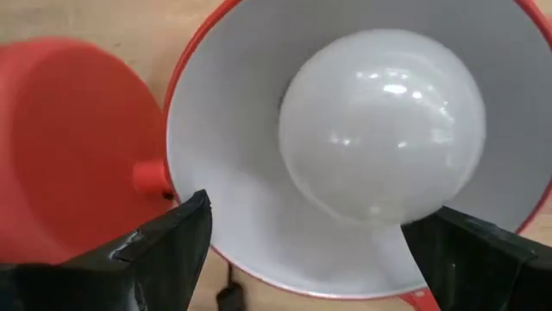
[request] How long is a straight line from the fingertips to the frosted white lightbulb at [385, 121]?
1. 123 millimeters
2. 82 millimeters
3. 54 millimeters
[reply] 3
